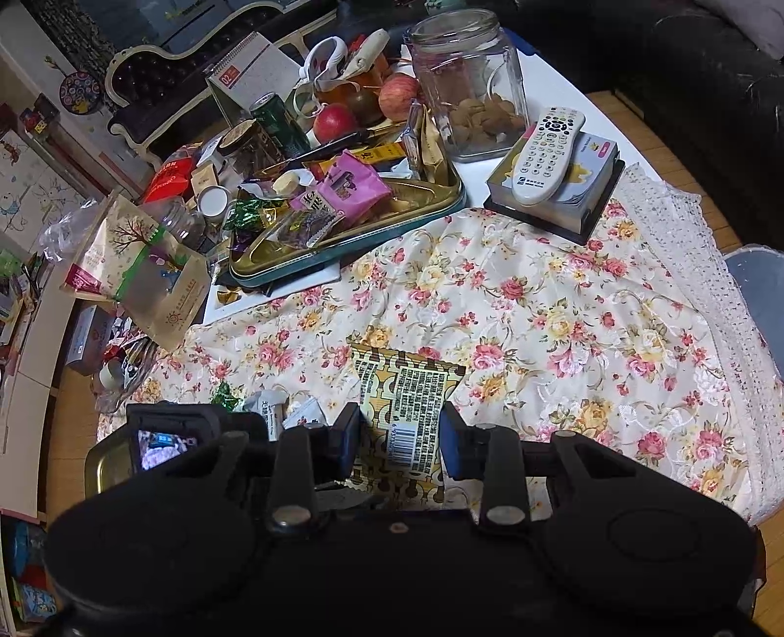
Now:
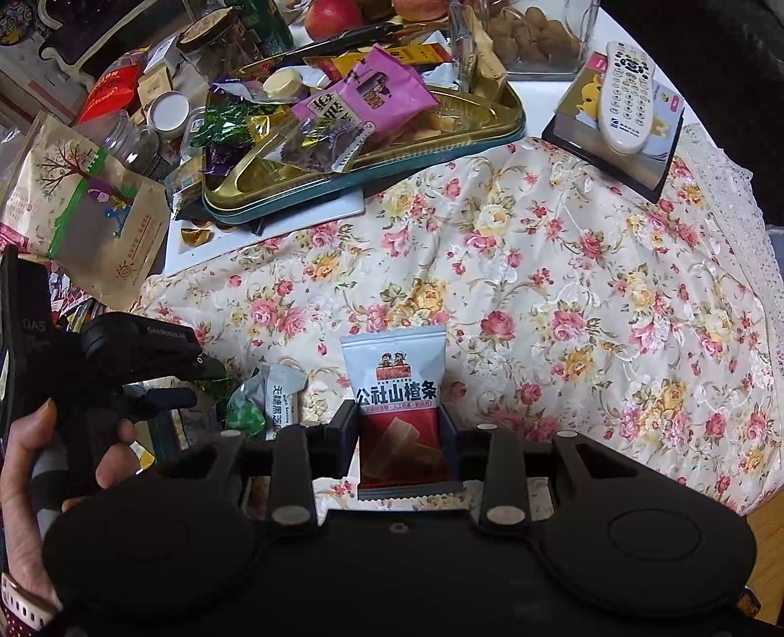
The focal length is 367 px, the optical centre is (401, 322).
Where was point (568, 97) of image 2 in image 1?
[500, 167]
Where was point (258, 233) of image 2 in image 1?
[268, 295]
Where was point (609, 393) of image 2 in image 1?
[523, 412]
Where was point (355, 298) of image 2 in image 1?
[328, 341]
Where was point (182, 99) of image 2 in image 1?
[222, 192]
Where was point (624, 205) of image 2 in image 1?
[548, 251]
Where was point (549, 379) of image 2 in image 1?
[467, 401]
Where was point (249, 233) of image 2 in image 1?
[262, 295]
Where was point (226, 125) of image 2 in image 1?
[246, 215]
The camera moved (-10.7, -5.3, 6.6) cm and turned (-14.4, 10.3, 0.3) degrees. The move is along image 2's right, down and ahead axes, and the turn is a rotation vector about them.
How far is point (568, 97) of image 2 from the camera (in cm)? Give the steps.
Match in image 1: (500, 167)
Lens distortion: too large to triangulate
Depth ~ 25.8 cm
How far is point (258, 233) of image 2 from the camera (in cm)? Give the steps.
Match in image 1: (268, 295)
Lens distortion: too large to triangulate
Depth ~ 30.0 cm
